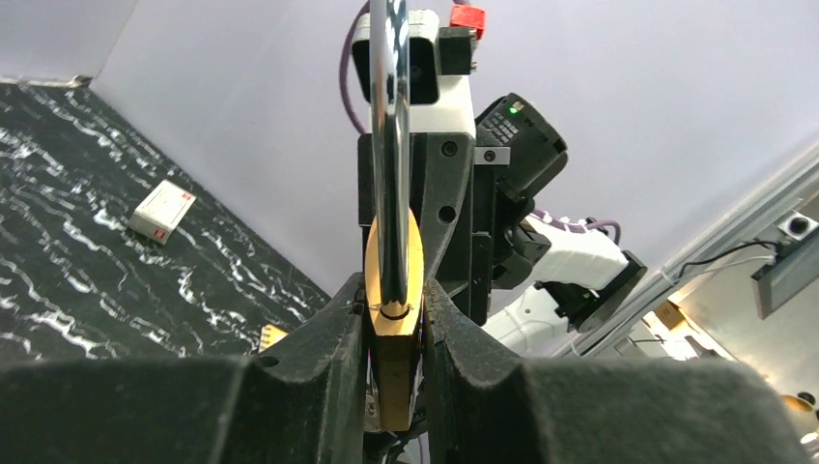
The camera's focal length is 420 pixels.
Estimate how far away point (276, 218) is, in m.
0.823
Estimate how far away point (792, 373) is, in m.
2.451
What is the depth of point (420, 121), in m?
0.222
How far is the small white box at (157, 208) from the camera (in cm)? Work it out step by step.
Actual size ~ 5.7 cm
Endpoints: (144, 199), (178, 223)
Size in the image = sqrt((178 - 144)**2 + (223 - 199)**2) = 42 px
Distance from the camera = focal length * actual size / size in the image = 420 * 5.7 / 42 = 57.0 cm
